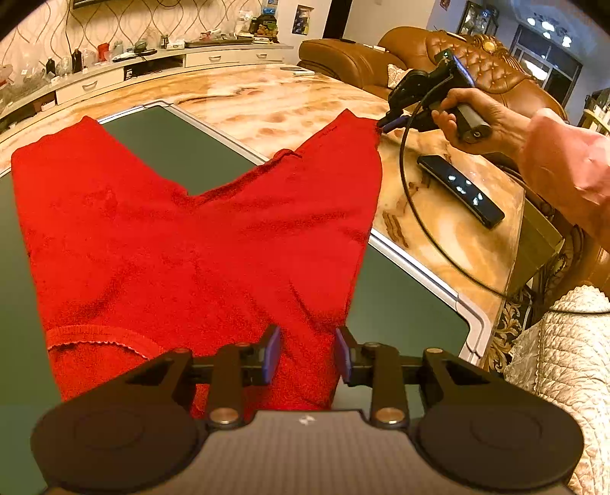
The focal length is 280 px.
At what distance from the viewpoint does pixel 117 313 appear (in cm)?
15.9

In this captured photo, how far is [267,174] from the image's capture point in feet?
0.953

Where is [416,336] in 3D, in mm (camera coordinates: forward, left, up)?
(200, -81, -56)

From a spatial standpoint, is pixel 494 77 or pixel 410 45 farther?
pixel 410 45

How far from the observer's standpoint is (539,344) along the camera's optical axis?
60.3 centimetres

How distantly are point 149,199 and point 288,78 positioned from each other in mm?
612

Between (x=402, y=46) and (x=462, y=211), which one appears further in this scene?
(x=402, y=46)

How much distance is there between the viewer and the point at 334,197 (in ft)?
0.931

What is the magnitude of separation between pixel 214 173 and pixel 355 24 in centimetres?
411.7

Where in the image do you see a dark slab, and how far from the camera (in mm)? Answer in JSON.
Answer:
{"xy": [459, 190], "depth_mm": 379}

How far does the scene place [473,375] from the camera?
0.234ft

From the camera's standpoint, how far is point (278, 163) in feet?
1.012

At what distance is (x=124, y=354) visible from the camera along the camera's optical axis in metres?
0.143

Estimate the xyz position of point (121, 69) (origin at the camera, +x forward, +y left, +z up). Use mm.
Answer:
(1142, 1154, 1187)

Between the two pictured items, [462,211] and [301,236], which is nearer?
[301,236]

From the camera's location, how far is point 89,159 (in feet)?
0.849

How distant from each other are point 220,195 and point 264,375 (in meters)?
0.202

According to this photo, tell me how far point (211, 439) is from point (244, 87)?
0.656 meters

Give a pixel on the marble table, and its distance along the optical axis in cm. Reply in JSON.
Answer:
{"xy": [267, 98], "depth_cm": 49.8}

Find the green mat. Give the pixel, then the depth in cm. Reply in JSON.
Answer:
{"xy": [172, 144], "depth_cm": 30.5}
